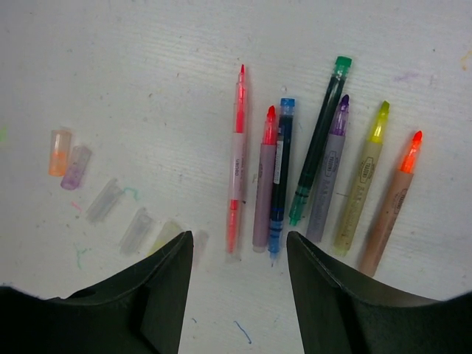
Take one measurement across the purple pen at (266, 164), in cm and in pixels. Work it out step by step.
True size ≈ 10.9 cm
Endpoints: (259, 252), (272, 105)
Size in the image = √((272 − 259)² + (252 − 105)²) = 148 px
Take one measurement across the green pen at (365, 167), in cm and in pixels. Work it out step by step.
True size ≈ 10.8 cm
Endpoints: (338, 254), (387, 102)
Size in the image = √((387 − 338)² + (254 − 102)²) = 160 px
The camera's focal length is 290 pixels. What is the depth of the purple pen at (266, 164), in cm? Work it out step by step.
Depth = focal length × true size / size in the image = 290 × 10.9 / 148 = 21.4 cm
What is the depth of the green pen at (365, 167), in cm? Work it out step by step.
Depth = focal length × true size / size in the image = 290 × 10.8 / 160 = 19.6 cm
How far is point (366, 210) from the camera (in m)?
0.197
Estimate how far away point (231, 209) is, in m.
0.217
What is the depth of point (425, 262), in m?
0.195
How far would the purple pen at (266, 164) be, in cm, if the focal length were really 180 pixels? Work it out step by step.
Depth = focal length × true size / size in the image = 180 × 10.9 / 148 = 13.3 cm
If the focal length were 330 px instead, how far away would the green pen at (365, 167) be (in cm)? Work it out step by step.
Depth = focal length × true size / size in the image = 330 × 10.8 / 160 = 22.3 cm
